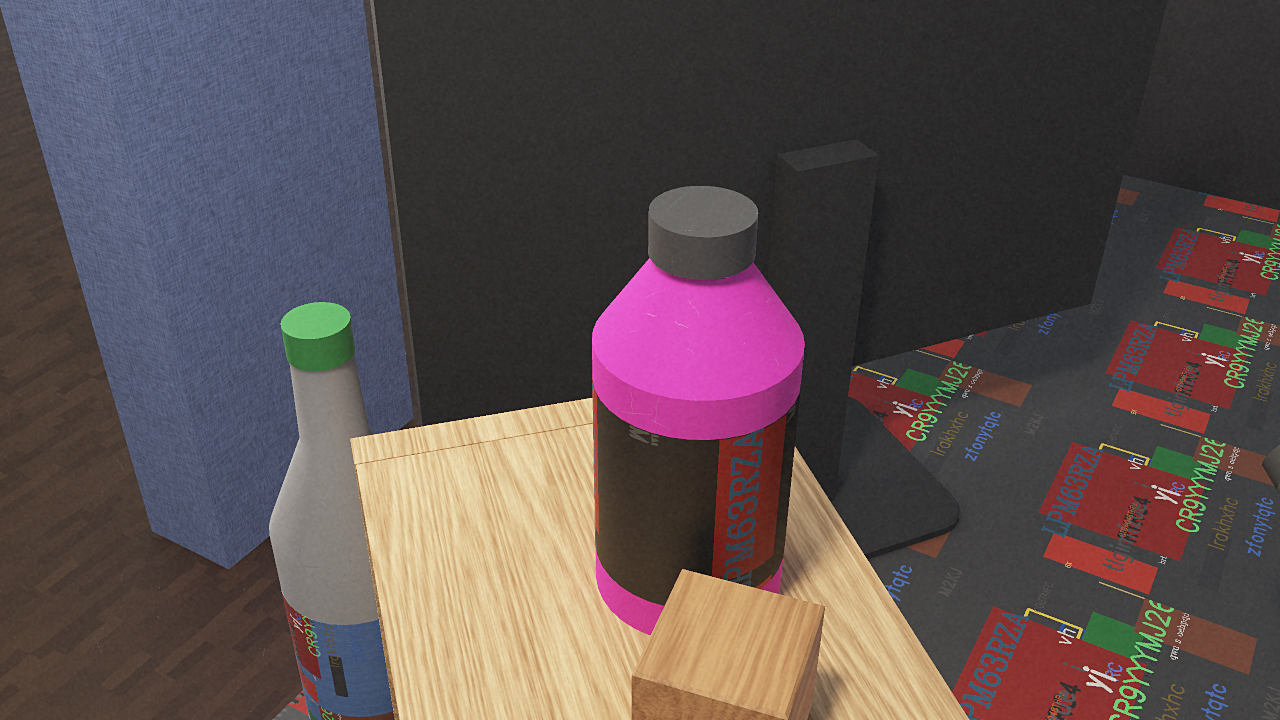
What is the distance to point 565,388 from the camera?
76.9cm

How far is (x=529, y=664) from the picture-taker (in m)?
0.38

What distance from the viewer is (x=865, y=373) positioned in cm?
103.8

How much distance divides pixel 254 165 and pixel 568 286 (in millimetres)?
1225

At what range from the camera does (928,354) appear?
41.83 inches

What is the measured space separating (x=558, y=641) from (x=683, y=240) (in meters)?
0.14

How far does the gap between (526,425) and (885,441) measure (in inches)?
20.50

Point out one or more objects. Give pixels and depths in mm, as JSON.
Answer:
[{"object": "monitor", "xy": [792, 110], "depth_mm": 727}]

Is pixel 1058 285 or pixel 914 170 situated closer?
pixel 914 170

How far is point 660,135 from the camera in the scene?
0.70 m

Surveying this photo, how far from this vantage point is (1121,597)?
82.8 centimetres

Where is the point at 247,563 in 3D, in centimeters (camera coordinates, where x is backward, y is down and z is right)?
(-204.6, 33.5, -64.6)

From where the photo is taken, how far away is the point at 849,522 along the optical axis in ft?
2.86

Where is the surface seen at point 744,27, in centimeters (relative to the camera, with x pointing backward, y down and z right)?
(-68.4, -18.3, 5.8)

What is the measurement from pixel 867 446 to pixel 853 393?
82mm

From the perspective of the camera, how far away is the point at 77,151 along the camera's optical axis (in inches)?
65.35

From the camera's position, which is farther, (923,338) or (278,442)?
(278,442)

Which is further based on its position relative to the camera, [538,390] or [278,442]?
[278,442]
